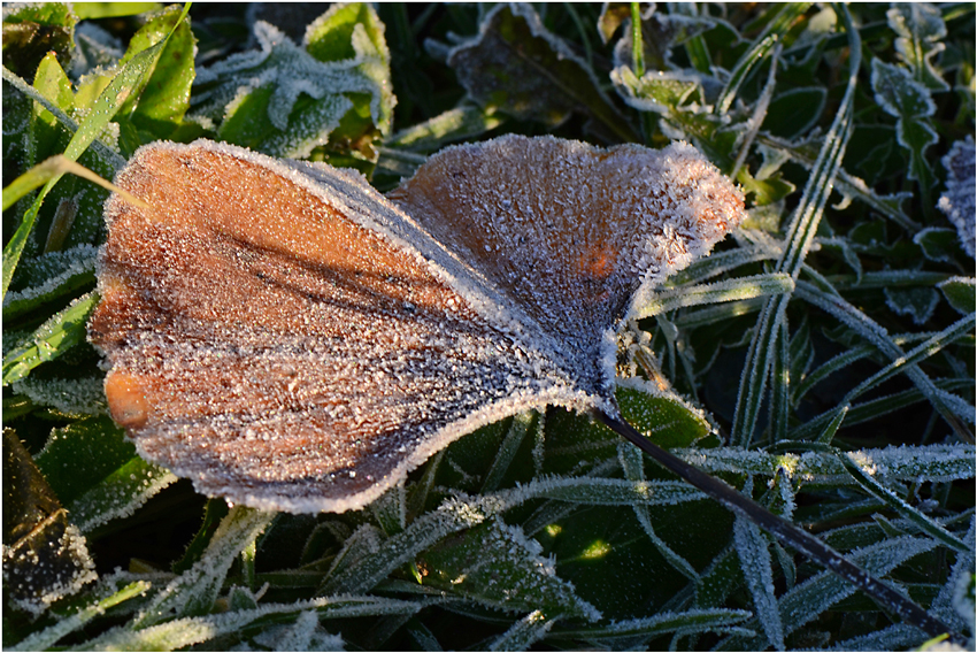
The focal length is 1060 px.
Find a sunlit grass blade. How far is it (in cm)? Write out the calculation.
Pixel: (889, 351)
Endpoints: (799, 282), (971, 429)
Size in pixels = sqrt((971 - 799)^2 + (429 - 282)^2) = 226 px
True size: about 2.4 cm
Depth = focal length * true size / size in pixels = 1060 * 2.4 / 226 = 11.3 cm
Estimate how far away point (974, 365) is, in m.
0.114
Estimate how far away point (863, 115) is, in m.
0.132
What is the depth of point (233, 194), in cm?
8.9
